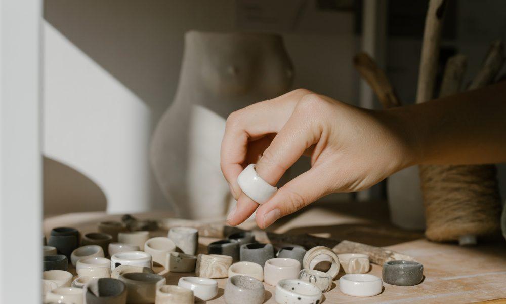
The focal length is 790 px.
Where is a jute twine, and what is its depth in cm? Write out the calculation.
Pixel: (460, 200)
Edges: (423, 194), (500, 208)
Size in the image = √((500 − 423)² + (208 − 194)²) = 78 px
Actual size ≈ 7.2 cm
Depth = focal length × actual size ÷ size in the image = 790 × 7.2 ÷ 78 = 72.9 cm
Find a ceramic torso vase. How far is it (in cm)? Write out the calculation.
Pixel: (207, 112)
Edges: (172, 203), (248, 34)
Size in the image = √((248 − 172)² + (203 − 34)²) = 185 px
Actual size ≈ 19.0 cm
Depth = focal length × actual size ÷ size in the image = 790 × 19.0 ÷ 185 = 81.1 cm
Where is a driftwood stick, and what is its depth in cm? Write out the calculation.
Pixel: (376, 80)
Edges: (357, 53), (395, 106)
Size in the image = √((395 − 357)² + (106 − 53)²) = 65 px
Actual size ≈ 6.7 cm
Depth = focal length × actual size ÷ size in the image = 790 × 6.7 ÷ 65 = 81.4 cm
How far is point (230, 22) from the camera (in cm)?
96.6
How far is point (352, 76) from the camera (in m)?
1.048
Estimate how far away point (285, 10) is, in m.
1.001
